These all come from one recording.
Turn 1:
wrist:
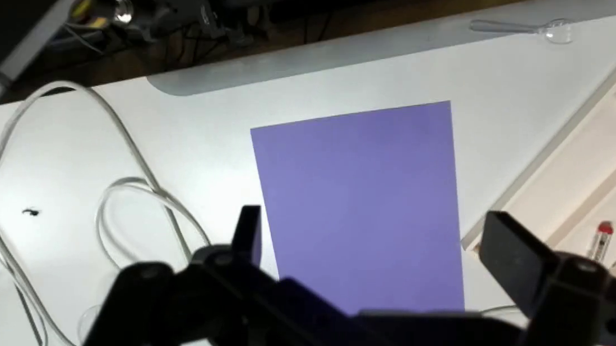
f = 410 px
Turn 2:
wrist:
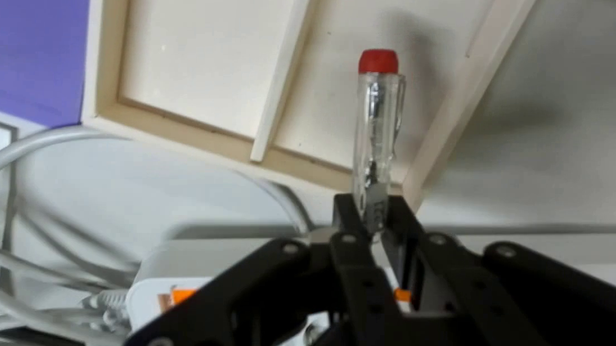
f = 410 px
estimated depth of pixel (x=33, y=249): 28 cm.
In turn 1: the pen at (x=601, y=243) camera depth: 55 cm.
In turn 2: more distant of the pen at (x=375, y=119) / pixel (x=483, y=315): The pen at (x=375, y=119).
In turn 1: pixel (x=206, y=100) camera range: 53 cm.
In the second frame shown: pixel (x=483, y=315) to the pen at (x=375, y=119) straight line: 9 cm.
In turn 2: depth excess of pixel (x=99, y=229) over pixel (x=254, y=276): 16 cm.
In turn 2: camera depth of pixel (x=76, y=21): 21 cm.
